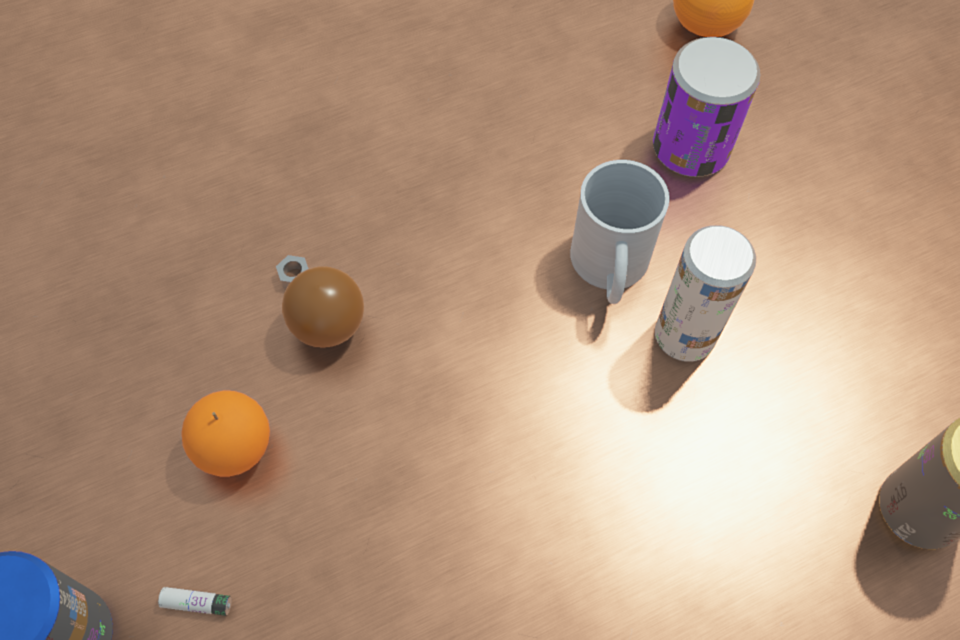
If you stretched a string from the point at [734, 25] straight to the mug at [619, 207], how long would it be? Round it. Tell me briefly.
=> Somewhere around 25 cm.
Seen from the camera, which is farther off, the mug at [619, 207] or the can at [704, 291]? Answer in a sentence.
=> The farther one is the mug.
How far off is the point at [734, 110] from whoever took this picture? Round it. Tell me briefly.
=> Roughly 81 cm.
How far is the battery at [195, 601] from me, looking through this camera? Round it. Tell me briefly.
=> 70 cm, roughly.
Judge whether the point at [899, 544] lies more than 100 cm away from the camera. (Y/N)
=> N.
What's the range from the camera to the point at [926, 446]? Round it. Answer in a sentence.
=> The depth is 68 cm.
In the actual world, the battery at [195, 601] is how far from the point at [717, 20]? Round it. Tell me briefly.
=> Roughly 70 cm.
